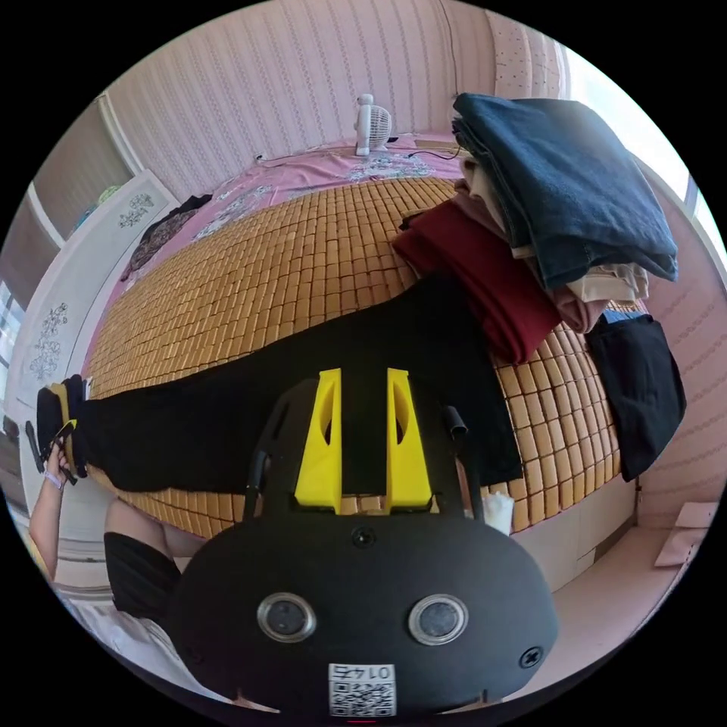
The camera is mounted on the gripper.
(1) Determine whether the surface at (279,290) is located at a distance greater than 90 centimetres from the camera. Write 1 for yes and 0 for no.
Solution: 0
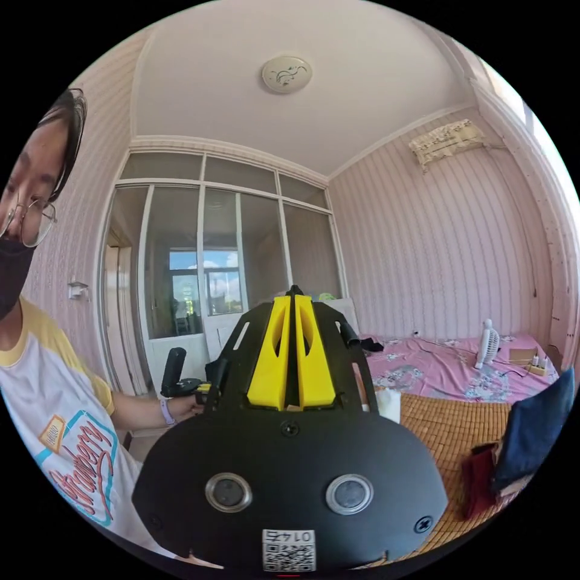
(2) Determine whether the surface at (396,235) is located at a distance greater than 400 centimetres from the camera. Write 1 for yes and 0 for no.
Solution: 0
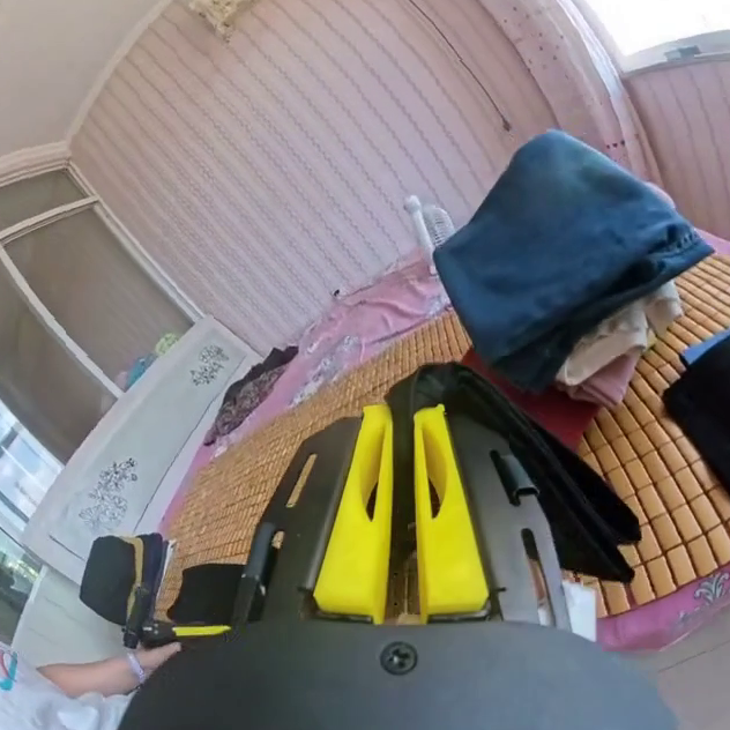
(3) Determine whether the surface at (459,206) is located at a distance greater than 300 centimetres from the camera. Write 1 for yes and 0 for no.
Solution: 0
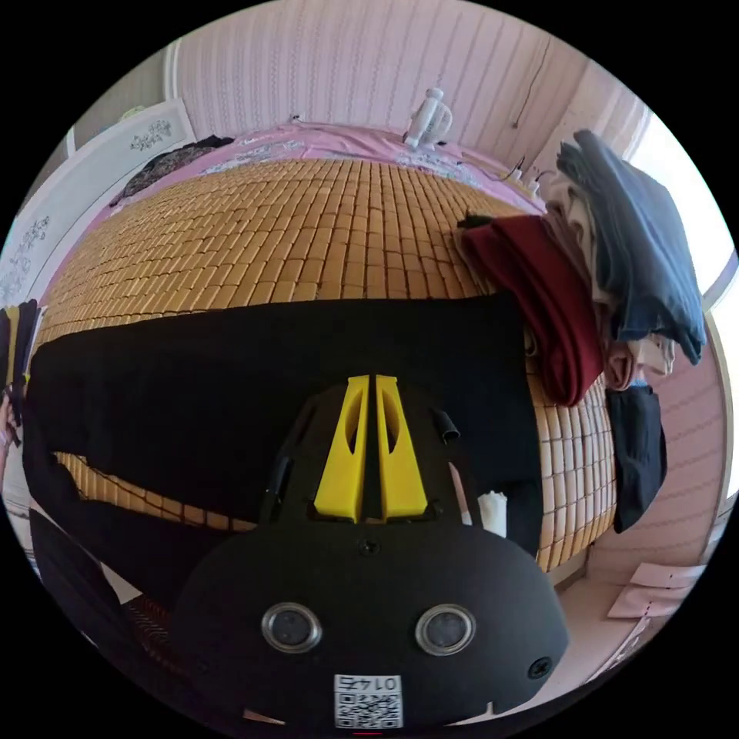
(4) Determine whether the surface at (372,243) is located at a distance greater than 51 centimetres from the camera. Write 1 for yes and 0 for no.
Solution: 0
